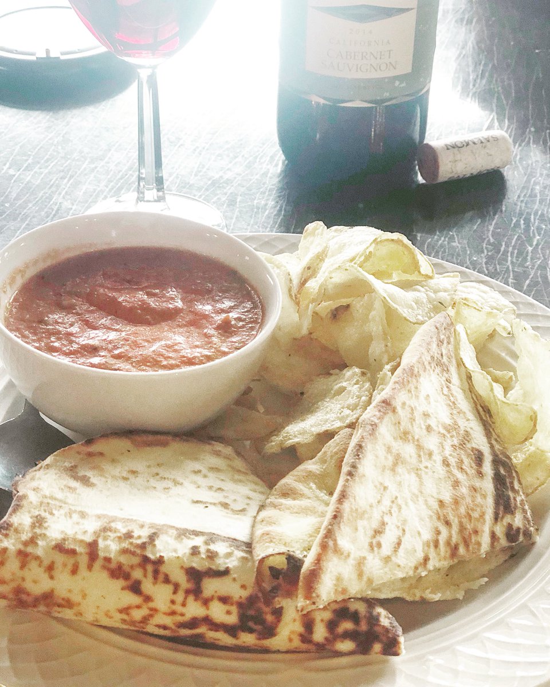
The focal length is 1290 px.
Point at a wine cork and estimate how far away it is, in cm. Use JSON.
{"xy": [464, 156], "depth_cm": 65.9}
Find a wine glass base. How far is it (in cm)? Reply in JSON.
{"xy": [166, 208], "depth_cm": 60.3}
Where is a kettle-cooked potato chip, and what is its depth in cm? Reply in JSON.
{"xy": [326, 409], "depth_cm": 45.6}
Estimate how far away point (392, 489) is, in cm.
40.1
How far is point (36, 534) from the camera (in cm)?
39.5
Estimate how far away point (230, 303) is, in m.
0.485
